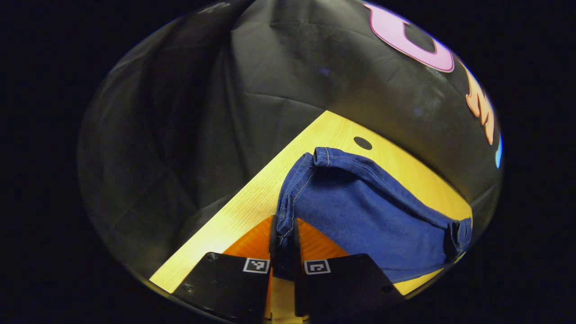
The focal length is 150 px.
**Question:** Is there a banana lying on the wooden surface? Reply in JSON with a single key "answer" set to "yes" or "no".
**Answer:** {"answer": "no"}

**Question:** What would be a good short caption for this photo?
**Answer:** A gripper reaches for a folded piece of denim on a wooden surface.

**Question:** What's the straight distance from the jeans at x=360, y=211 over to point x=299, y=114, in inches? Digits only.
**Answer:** 15.9

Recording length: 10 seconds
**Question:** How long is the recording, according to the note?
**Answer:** The recording is 10 seconds long.

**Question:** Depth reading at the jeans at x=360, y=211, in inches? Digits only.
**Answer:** 5.8

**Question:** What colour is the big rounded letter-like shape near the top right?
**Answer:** It is pink.

